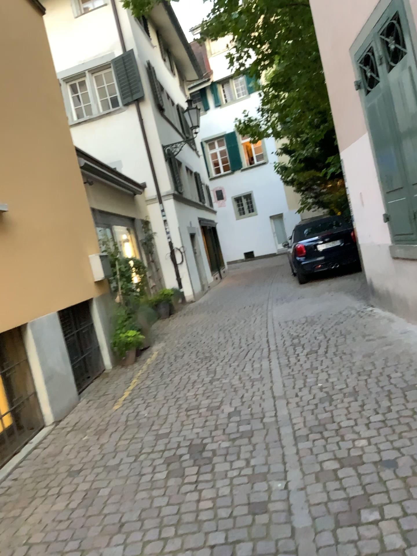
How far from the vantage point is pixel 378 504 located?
2172 mm

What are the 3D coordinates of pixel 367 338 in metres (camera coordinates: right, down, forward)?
(1.66, 0.70, 4.85)

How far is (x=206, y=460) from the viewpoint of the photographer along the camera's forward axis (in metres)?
2.98

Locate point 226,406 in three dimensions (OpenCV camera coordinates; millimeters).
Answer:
(154, 1123, 3893)

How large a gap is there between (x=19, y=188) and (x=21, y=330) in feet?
4.74

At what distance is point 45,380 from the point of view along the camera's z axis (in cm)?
439

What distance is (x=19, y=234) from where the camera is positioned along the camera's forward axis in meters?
4.37

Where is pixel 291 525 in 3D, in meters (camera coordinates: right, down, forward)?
(0.39, 1.17, 2.15)

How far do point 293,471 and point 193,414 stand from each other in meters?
1.38

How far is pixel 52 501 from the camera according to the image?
285 cm

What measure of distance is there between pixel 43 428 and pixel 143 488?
192cm

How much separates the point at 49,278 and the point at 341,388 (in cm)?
308

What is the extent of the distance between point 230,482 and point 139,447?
98 centimetres

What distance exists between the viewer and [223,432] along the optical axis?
3.37 m

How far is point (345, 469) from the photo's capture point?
2518 mm

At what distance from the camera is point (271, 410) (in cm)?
358

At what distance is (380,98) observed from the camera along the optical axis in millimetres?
4449
